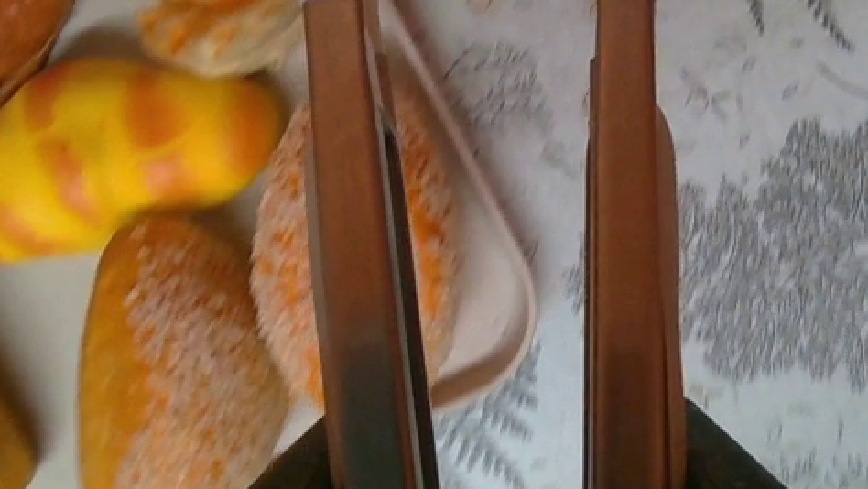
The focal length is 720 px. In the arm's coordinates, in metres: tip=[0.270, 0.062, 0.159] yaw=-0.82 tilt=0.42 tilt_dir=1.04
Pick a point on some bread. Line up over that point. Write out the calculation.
Bread: pixel (182, 400)
Going straight down, the gripper lands at: (562, 261)
Gap right in the image: about -0.106 m
Gap up in the image: about -0.031 m
Image right, in the arm's axes = (cos(yaw), sin(yaw)) = (cos(-0.82), sin(-0.82)) = (0.682, -0.731)
Image up, in the arm's axes = (-sin(yaw), cos(yaw)) = (0.731, 0.682)
Move = gap right * image right + gap up * image up = -0.106 * (0.682, -0.731) + (-0.031) * (0.731, 0.682) = (-0.095, 0.056) m
Goal = tip + move = (0.270, 0.062) + (-0.095, 0.056) = (0.175, 0.118) m
Length of the move = sqrt((-0.095)^2 + 0.056^2) = 0.110 m
Lined up before the move (within 0.02 m)? 0.110 >= 0.02, so no
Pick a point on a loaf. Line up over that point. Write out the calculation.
Loaf: pixel (103, 140)
Going straight down, the gripper lands at: (562, 261)
Gap right in the image: about -0.139 m
Gap up in the image: about 0.045 m
Image right, in the arm's axes = (cos(yaw), sin(yaw)) = (cos(-0.82), sin(-0.82)) = (0.682, -0.731)
Image up, in the arm's axes = (-sin(yaw), cos(yaw)) = (0.731, 0.682)
Move = gap right * image right + gap up * image up = -0.139 * (0.682, -0.731) + 0.045 * (0.731, 0.682) = (-0.062, 0.132) m
Goal = tip + move = (0.270, 0.062) + (-0.062, 0.132) = (0.208, 0.194) m
Length of the move = sqrt((-0.062)^2 + 0.132^2) = 0.146 m
Lined up before the move (within 0.02 m)? 0.146 >= 0.02, so no
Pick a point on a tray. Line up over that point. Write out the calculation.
Tray: pixel (22, 310)
Going straight down, the gripper lands at: (562, 261)
Gap right in the image: about -0.205 m
Gap up in the image: about -0.018 m
Image right, in the arm's axes = (cos(yaw), sin(yaw)) = (cos(-0.82), sin(-0.82)) = (0.682, -0.731)
Image up, in the arm's axes = (-sin(yaw), cos(yaw)) = (0.731, 0.682)
Move = gap right * image right + gap up * image up = -0.205 * (0.682, -0.731) + (-0.018) * (0.731, 0.682) = (-0.153, 0.138) m
Goal = tip + move = (0.270, 0.062) + (-0.153, 0.138) = (0.117, 0.200) m
Length of the move = sqrt((-0.153)^2 + 0.138^2) = 0.206 m
Lined up before the move (within 0.02 m)? 0.206 >= 0.02, so no
